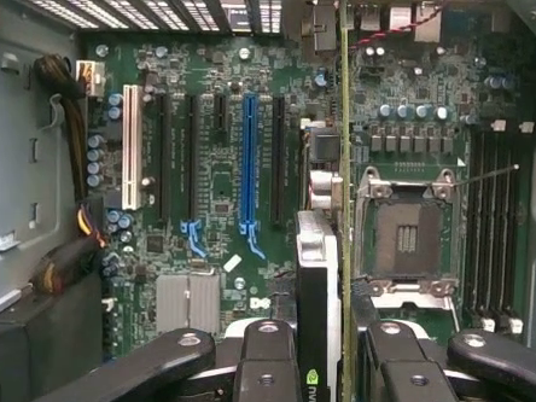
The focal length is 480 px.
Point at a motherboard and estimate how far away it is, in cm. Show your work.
Position in the image: (214, 141)
Endpoints: (102, 197), (527, 168)
Span in the image = √((527 - 102)² + (197 - 168)²) = 426 px
Actual span ≈ 30.8 cm
Depth = focal length · actual span / span in the image = 480 · 30.8 / 426 = 34.7 cm
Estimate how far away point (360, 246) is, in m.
0.344
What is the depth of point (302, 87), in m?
0.340
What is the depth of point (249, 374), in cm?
8.4
